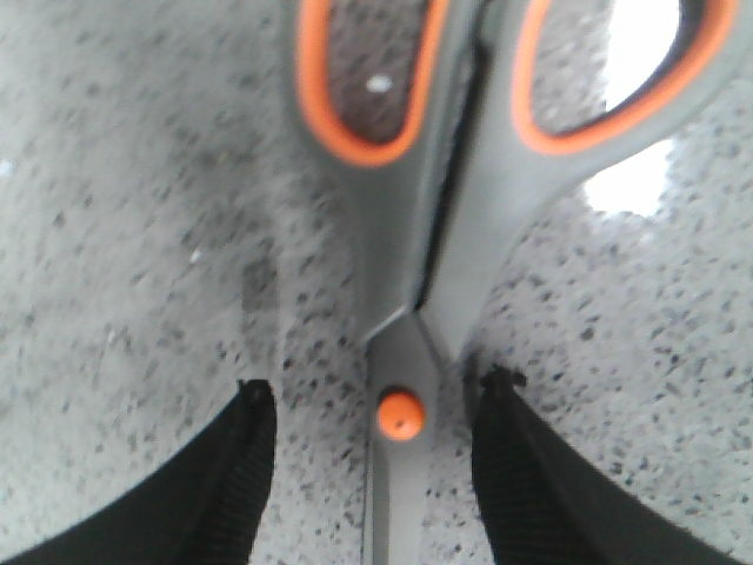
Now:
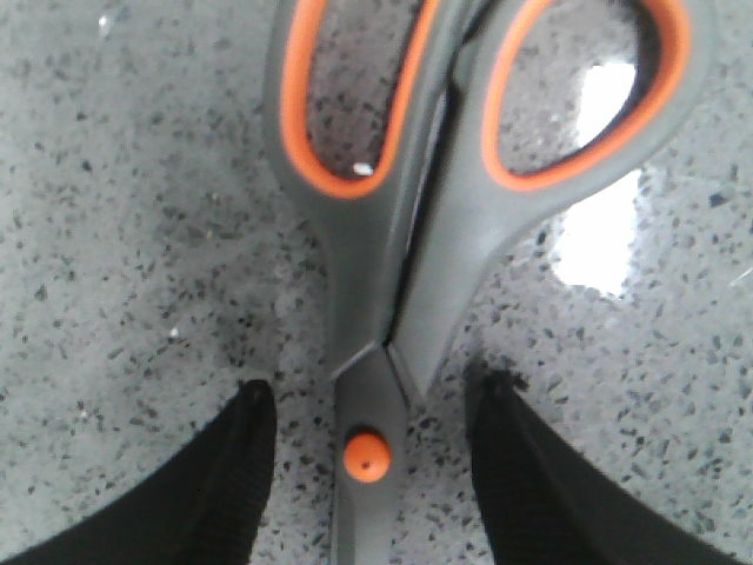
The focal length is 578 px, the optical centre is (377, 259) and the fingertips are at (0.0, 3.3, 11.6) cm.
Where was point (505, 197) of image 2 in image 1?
[538, 160]
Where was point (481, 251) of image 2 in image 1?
[513, 217]
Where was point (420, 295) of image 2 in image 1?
[451, 261]
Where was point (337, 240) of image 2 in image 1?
[361, 206]
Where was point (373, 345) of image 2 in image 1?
[404, 309]
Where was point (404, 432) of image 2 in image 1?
[436, 394]
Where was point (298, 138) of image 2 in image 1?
[318, 98]
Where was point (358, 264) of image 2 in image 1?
[386, 228]
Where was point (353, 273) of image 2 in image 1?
[380, 240]
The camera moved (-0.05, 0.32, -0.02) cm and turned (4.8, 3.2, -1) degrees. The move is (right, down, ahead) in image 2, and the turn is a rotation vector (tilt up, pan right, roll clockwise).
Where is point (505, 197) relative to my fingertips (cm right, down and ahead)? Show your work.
Match in image 1: (538, 160)
Lens distortion: small
With the camera's turn undone = (538, 160) rotated by (-4.8, -3.2, 1) degrees = (503, 213)
Disparity in y = 213 - 197 = 16 px
Pixels from centre = 213 - 259 = -46 px
Depth = (focal length × move down - pixels from centre × move ahead) / disparity = (578 × 0.32 - (-46) × (-0.02)) / 16 = (184.96 - 0.92) / 16 = 184.04 / 16 = 11.5 cm
Right of the camera = (x - centre x) × depth / focal length = (505 - 377) × 11.5 / 578 = 2.5 cm
Down from the camera = (y - centre y) × depth / focal length = (197 - 259) × 11.5 / 578 = -1.2 cm
Offset = (right, down, depth) - fingertips = (2.5, -1.2, 11.5) - (0.0, 3.3, 11.6) = (2.5, -4.5, -0.1) cm
If I closed now, would that point be between the fingertips? no
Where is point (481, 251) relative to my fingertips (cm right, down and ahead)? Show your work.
Match in image 1: (513, 217)
Lens distortion: small
With the camera's turn undone = (513, 217) rotated by (-4.8, -3.2, 1) degrees = (479, 268)
Disparity in y = 268 - 251 = 17 px
Pixels from centre = 268 - 259 = 9 px
Depth = (focal length × move down - pixels from centre × move ahead) / disparity = (578 × 0.32 - 9 × (-0.02)) / 17 = (184.96 - (-0.18)) / 17 = 185.14 / 17 = 10.9 cm
Right of the camera = (x - centre x) × depth / focal length = (481 - 377) × 10.9 / 578 = 2.0 cm
Down from the camera = (y - centre y) × depth / focal length = (251 - 259) × 10.9 / 578 = -0.2 cm
Offset = (right, down, depth) - fingertips = (2.0, -0.2, 10.9) - (0.0, 3.3, 11.6) = (2.0, -3.5, -0.7) cm
If I closed now, would that point be between the fingertips? no
